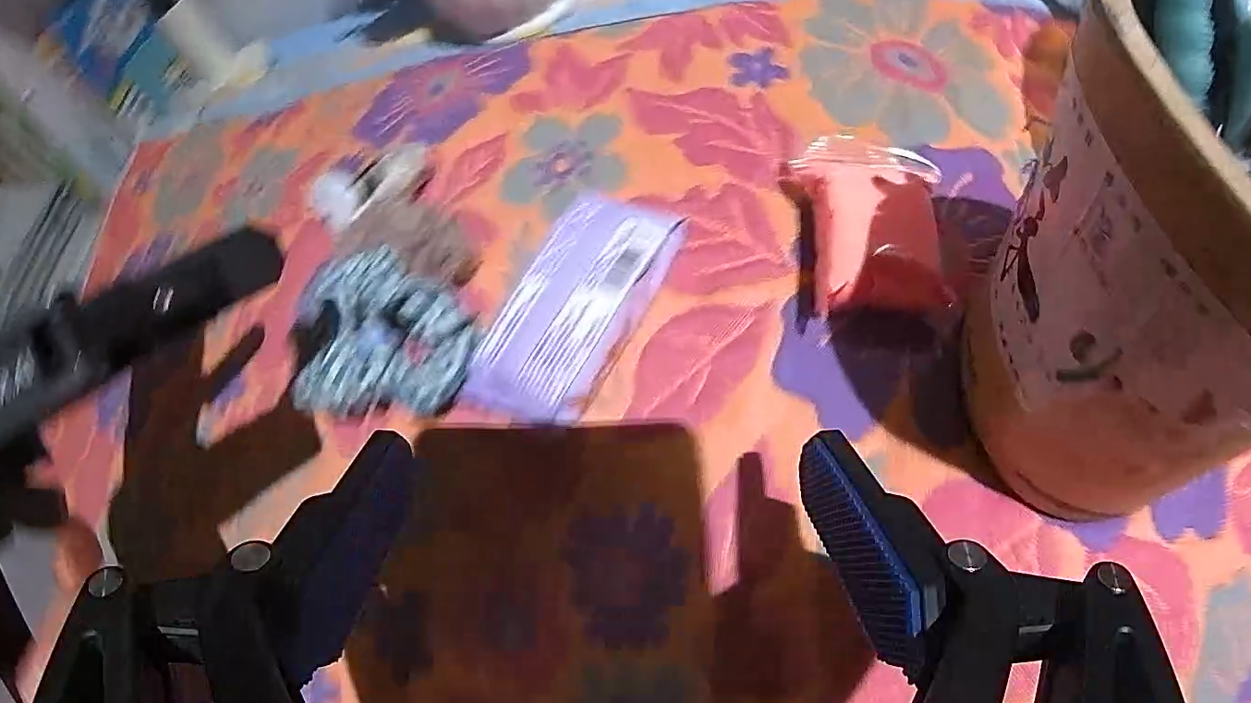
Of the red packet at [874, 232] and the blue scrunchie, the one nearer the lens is the red packet.
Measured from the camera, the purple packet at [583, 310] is 176 mm away.
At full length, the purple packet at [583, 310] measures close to 82 mm.
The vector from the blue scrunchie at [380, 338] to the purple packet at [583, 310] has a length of 72 mm.
